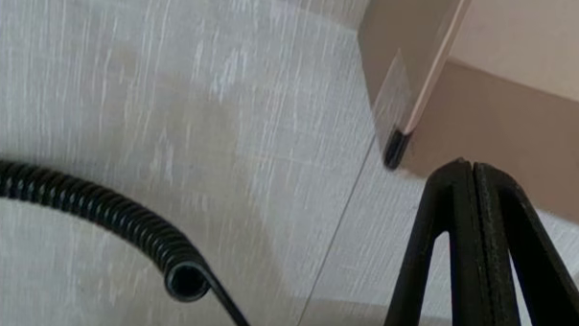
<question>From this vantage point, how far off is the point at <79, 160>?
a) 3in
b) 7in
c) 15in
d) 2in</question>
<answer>c)</answer>
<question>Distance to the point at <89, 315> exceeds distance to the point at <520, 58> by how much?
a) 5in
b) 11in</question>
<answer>a)</answer>
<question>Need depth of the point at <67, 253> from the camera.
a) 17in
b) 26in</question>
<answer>a)</answer>
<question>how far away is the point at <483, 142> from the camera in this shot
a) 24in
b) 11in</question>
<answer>b)</answer>
